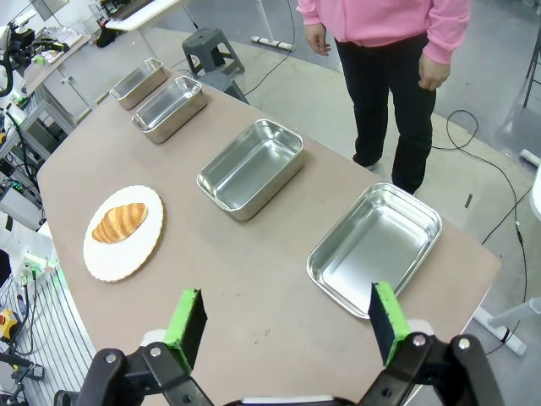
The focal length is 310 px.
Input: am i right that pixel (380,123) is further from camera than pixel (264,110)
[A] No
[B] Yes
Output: A
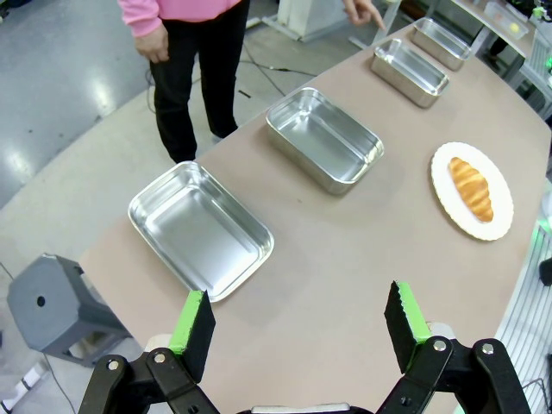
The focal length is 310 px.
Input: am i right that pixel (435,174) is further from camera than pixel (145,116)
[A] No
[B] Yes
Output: A
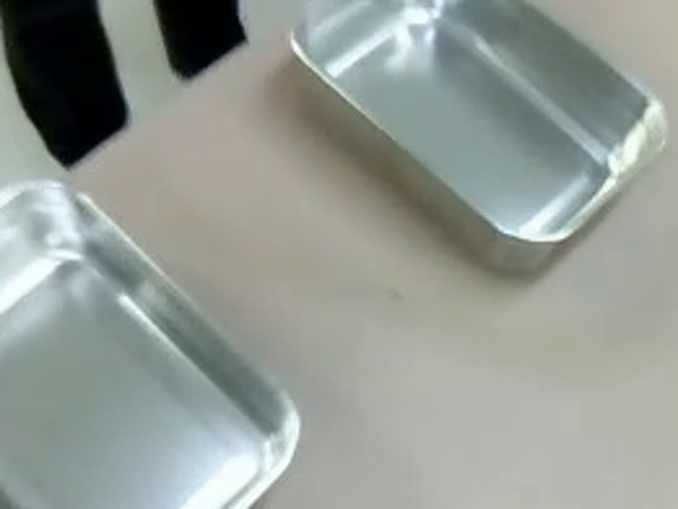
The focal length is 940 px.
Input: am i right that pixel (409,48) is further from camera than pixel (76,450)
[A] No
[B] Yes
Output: B
